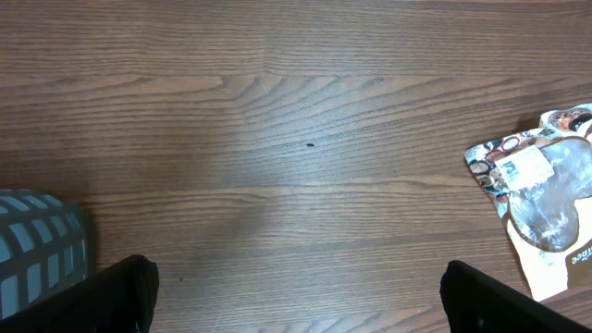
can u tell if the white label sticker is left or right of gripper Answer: right
